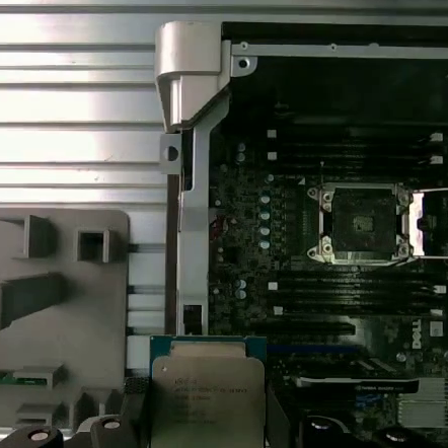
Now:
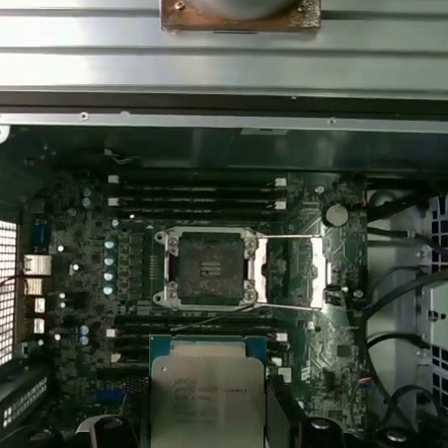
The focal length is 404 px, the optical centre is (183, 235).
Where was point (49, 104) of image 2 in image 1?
[298, 36]
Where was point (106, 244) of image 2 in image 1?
[262, 199]
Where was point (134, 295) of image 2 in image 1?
[288, 250]
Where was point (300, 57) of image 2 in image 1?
[439, 16]
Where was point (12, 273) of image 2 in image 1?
hidden
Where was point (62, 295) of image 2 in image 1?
[220, 249]
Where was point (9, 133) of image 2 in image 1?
[256, 64]
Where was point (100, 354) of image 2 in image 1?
[255, 309]
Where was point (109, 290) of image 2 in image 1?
[267, 244]
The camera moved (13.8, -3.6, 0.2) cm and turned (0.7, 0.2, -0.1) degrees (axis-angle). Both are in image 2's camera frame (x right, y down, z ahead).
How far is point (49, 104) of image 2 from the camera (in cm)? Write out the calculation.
Match in image 1: (298, 36)
Lens distortion: small
Corrected for the turn = (298, 36) rotated by (-0.7, -0.2, 0.1) degrees = (296, 42)
Parallax in x = 296 − 49 = 247 px
Pixels from centre = 296 − 183 = 113 px
Depth = (focal length × move right − pixels from centre × move ahead) ÷ parallax = (404 × 13.8 − 113 × 0.2) ÷ 247 = (5575.2 − 22.6) ÷ 247 = 5552.6 ÷ 247 = 22.5 cm
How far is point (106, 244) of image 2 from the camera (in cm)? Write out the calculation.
Match in image 1: (262, 199)
Lens distortion: small
Corrected for the turn = (262, 199) rotated by (-0.7, -0.2, 0.1) degrees = (261, 204)
Parallax in x = 261 − 106 = 155 px
Pixels from centre = 261 − 183 = 78 px
Depth = (focal length × move right − pixels from centre × move ahead) ÷ parallax = (404 × 13.8 − 78 × 0.2) ÷ 155 = (5575.2 − 15.6) ÷ 155 = 5559.6 ÷ 155 = 35.9 cm
